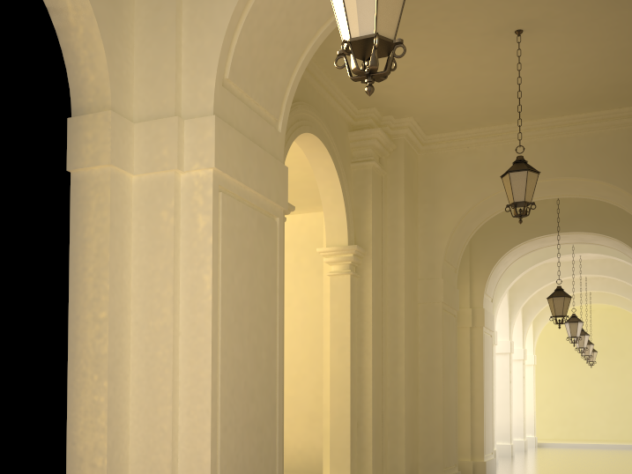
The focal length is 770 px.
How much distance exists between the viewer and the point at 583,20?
419 inches

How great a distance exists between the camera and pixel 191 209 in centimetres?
637

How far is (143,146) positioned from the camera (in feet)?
21.3

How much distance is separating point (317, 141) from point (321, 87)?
0.84 m

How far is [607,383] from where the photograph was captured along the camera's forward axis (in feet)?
123

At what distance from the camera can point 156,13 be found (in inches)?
265

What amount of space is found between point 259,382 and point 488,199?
867 cm

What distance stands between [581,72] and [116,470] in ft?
30.6

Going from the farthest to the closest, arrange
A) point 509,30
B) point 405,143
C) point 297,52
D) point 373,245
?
point 405,143 > point 373,245 > point 509,30 > point 297,52

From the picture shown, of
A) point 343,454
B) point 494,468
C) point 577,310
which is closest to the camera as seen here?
point 343,454

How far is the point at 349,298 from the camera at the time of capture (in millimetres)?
12504

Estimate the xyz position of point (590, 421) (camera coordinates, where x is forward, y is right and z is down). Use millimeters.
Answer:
(37237, 13365, 8948)

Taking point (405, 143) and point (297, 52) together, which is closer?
point (297, 52)

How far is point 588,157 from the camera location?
1372 cm

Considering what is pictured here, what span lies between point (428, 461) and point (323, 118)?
625 centimetres

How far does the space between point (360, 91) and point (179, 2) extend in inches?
245

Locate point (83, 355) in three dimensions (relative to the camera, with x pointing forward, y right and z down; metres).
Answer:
(6.01, -1.85, 0.93)

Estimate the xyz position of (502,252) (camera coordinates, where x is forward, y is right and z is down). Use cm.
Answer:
(1840, 434, 39)

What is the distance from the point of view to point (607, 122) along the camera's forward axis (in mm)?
13611

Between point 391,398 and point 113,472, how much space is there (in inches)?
309

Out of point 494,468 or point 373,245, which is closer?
point 373,245

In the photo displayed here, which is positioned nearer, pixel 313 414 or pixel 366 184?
pixel 366 184

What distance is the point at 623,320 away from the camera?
124ft
